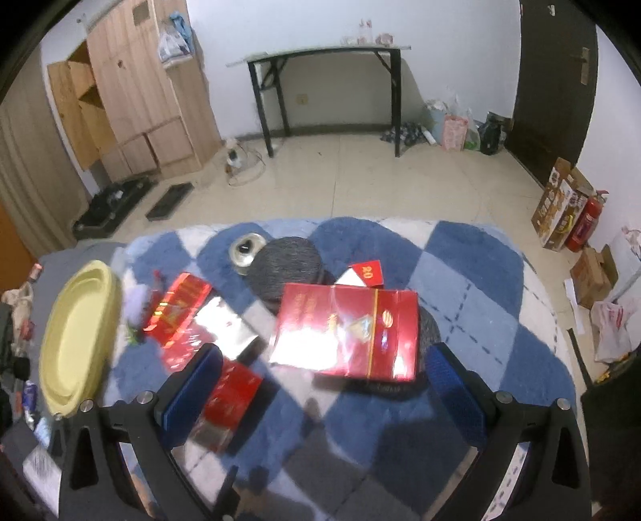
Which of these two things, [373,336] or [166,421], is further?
[373,336]

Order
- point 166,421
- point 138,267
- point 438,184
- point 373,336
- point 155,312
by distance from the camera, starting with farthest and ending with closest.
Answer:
point 438,184
point 138,267
point 155,312
point 373,336
point 166,421

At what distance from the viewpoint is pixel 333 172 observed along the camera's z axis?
1.334 m

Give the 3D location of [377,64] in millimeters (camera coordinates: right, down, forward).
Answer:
(388, -1449, 1224)

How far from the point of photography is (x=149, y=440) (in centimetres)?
4.4

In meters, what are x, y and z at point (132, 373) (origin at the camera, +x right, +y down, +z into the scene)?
(-0.253, 0.132, 0.239)

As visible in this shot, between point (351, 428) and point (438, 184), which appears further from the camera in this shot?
point (438, 184)

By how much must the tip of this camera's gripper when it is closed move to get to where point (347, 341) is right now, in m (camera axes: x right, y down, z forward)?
(0.014, 0.004, 0.017)

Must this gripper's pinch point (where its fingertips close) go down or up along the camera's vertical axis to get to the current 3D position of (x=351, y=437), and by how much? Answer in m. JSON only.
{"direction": "down", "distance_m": 0.102}

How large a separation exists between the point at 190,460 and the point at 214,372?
0.591 feet

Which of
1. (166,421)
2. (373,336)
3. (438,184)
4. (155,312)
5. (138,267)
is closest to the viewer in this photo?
(166,421)

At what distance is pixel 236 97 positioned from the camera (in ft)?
4.874

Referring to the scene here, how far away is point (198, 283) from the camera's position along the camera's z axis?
0.264 m

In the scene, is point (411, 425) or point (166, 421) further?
point (411, 425)

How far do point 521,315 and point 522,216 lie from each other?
1259mm

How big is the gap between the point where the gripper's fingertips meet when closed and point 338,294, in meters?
0.042

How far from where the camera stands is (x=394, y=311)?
0.499 feet

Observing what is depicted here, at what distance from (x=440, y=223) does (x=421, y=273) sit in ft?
0.305

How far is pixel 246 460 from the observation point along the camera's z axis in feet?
0.562

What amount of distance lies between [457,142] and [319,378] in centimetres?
183.3

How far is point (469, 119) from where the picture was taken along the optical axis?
1.285 metres

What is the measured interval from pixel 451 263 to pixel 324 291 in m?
0.173

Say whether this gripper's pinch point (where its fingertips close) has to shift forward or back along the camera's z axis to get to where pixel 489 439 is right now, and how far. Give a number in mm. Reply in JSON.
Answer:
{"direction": "back", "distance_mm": 83}

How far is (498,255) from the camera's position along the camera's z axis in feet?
0.838

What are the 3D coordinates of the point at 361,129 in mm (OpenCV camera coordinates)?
(309, -1117, 1665)

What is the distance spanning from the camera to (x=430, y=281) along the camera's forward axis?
248 millimetres

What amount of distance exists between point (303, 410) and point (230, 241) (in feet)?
0.787
